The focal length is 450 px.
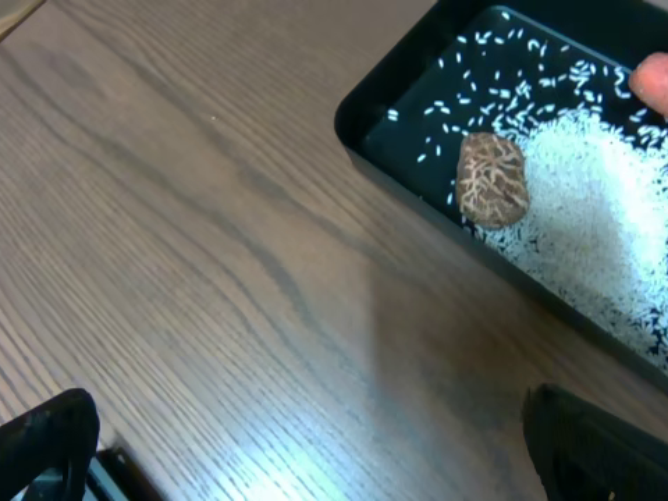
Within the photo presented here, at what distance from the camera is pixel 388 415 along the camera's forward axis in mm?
264

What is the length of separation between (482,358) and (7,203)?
367mm

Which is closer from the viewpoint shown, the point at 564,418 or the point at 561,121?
the point at 564,418

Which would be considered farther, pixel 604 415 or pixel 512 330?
pixel 512 330

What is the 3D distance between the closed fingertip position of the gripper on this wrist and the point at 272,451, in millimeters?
193

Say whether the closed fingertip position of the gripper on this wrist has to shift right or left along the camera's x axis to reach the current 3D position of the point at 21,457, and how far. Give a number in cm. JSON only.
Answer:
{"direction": "left", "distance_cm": 4.4}

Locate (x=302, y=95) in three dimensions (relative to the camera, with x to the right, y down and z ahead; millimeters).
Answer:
(-24, -116, 338)

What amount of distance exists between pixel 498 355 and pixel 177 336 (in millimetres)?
201

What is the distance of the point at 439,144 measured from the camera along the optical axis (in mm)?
307

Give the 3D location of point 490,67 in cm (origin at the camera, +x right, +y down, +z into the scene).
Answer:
(10.9, -12.8, 32.1)

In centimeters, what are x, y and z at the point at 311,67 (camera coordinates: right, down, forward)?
(-1.8, -14.0, 34.5)

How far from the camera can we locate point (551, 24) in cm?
32.1

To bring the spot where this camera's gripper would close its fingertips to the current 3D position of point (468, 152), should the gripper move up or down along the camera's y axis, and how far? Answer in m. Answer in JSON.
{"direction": "up", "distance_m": 0.094}

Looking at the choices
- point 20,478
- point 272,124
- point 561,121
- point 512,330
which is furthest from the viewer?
point 272,124

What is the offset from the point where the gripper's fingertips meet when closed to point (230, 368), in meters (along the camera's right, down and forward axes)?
(-0.060, 0.041, 0.188)

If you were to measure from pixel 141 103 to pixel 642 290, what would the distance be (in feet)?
1.217

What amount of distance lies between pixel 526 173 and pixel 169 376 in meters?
0.264

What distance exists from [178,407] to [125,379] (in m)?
0.042

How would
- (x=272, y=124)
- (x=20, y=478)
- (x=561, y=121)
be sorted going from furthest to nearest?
(x=272, y=124) → (x=561, y=121) → (x=20, y=478)

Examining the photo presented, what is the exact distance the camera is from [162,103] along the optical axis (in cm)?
35.3

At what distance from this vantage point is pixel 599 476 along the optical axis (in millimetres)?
75

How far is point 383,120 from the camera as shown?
31.8 cm

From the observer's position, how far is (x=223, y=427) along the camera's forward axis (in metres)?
0.273

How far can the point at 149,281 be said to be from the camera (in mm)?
308

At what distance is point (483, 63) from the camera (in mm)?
322

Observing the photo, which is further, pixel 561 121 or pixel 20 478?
pixel 561 121

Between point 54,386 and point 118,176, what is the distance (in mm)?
157
